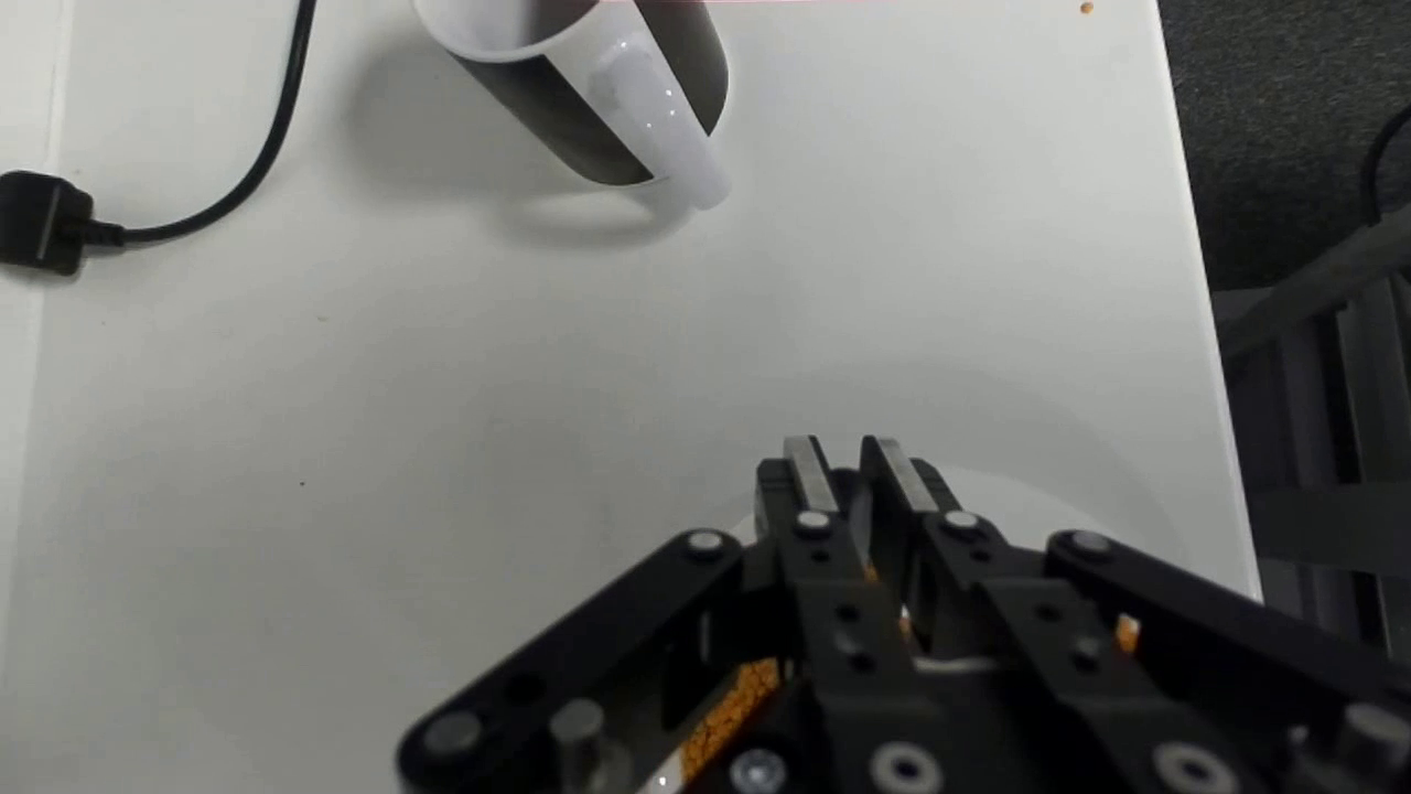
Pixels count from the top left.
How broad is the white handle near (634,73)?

0.018 m.

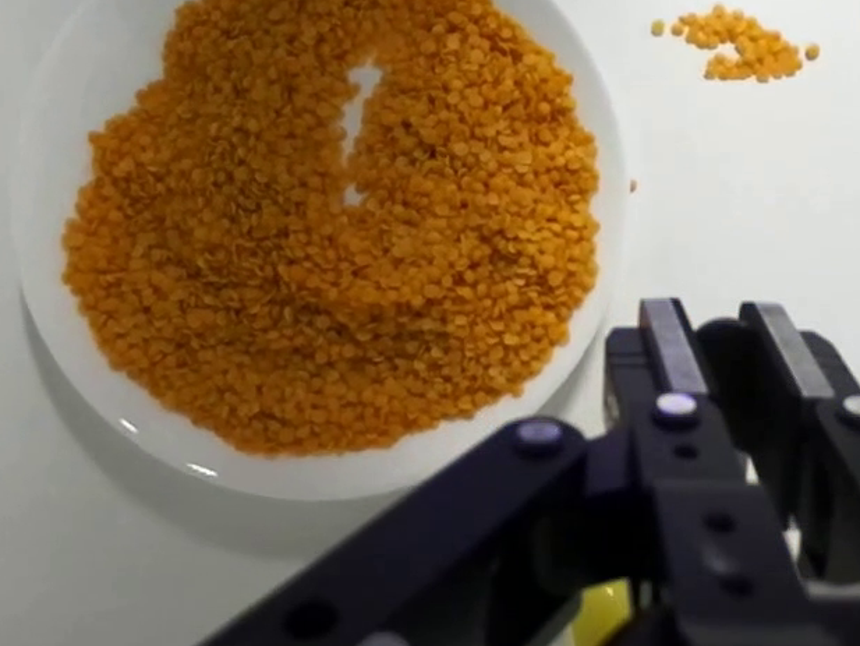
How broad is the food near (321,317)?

0.150 m.

